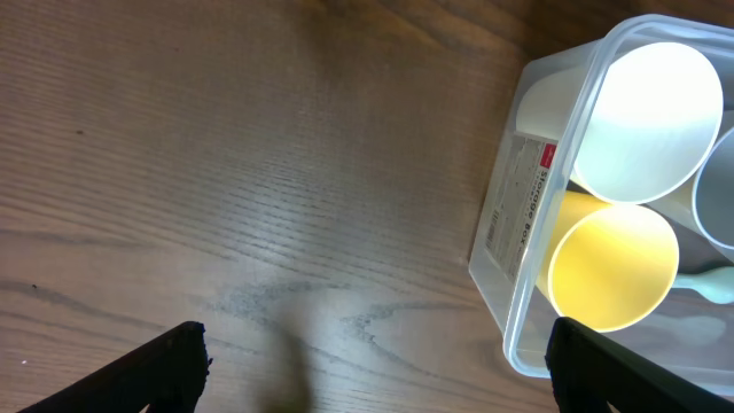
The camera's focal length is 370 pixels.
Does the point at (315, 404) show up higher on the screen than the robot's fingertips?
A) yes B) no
B
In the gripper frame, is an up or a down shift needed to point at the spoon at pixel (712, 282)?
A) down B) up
A
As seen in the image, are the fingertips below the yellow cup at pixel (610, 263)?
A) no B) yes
B
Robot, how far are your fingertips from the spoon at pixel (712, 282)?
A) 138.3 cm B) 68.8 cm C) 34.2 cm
C
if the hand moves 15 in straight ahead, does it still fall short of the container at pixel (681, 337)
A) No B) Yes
A
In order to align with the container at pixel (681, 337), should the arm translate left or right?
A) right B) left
A
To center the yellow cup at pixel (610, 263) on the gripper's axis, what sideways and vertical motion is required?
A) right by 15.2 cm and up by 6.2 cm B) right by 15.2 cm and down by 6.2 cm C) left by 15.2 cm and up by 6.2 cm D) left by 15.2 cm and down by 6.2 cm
B
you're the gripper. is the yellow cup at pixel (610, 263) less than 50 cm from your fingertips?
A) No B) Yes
B
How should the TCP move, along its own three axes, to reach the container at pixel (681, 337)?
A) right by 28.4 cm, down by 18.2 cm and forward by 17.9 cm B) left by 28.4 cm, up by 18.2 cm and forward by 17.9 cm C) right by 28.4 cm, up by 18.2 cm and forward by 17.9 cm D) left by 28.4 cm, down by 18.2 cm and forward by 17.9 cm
A
